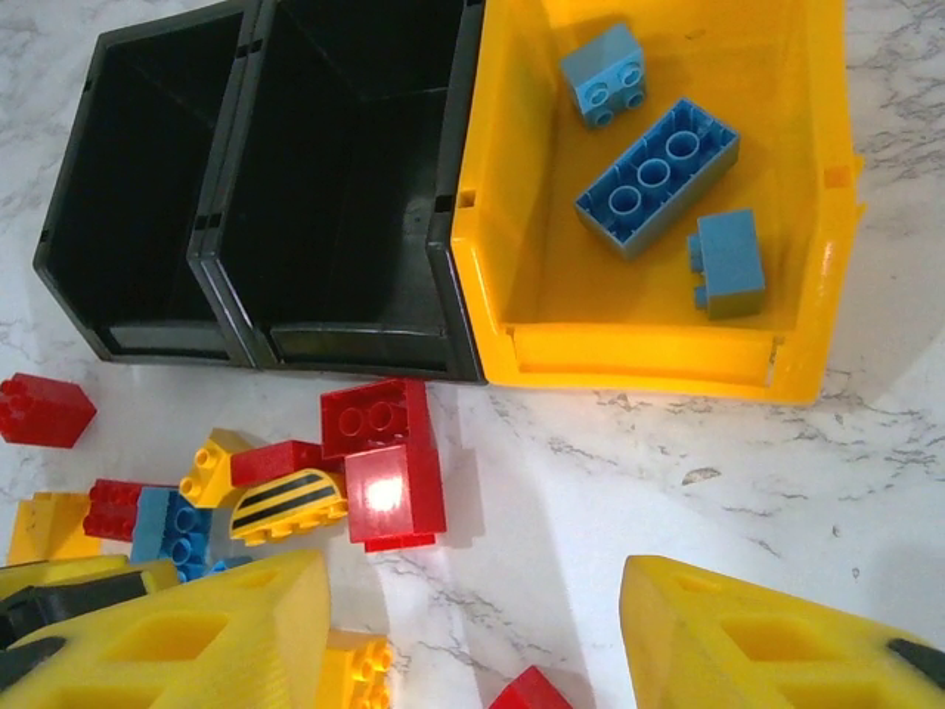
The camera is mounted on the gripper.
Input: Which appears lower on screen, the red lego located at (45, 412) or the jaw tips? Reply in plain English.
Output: The jaw tips are lower in the picture.
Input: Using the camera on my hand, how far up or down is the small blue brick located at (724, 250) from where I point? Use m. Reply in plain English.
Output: 0.019 meters up.
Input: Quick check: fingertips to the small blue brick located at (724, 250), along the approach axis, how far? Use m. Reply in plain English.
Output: I'd say 0.141 meters.
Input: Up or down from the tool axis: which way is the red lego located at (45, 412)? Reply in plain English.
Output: The gripper should go down.
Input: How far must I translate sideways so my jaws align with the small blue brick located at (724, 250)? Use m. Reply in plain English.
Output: About 0.091 meters to the right, I think.
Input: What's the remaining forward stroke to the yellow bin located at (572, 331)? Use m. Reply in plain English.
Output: 0.129 meters more.
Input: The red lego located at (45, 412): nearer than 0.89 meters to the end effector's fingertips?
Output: Yes.
